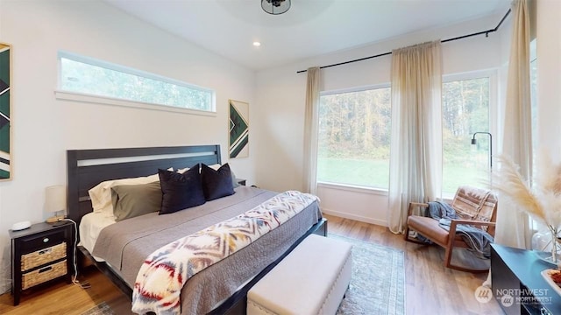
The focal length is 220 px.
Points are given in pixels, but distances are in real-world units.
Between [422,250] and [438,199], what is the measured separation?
2.61 feet

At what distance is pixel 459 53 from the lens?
2918mm

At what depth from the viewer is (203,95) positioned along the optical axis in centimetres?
381

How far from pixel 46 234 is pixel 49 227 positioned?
0.26ft

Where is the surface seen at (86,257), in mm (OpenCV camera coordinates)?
(-1960, 1013, 2191)

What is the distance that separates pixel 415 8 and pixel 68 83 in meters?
4.03

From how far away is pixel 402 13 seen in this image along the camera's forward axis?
2695 millimetres

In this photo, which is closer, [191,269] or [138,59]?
[191,269]

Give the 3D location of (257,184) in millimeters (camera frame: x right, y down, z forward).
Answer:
(-530, 610, 4949)

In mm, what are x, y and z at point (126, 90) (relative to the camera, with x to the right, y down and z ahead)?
(-1981, -863, 2795)

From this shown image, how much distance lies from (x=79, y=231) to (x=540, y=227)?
4242 mm

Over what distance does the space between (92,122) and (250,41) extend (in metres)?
2.40

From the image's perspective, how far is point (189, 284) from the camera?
1238 mm

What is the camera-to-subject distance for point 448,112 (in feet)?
10.2

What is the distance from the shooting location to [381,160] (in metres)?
3.64

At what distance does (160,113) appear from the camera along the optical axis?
3.09 m

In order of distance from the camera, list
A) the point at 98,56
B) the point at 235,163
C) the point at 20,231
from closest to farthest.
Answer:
the point at 20,231 → the point at 98,56 → the point at 235,163

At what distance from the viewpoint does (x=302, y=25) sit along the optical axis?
2.97 meters

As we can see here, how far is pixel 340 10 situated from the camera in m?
2.63

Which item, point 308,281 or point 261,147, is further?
point 261,147

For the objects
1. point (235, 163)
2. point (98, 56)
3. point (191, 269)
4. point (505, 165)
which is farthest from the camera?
point (235, 163)

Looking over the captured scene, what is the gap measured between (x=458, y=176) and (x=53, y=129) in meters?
4.96

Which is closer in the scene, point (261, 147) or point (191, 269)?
point (191, 269)
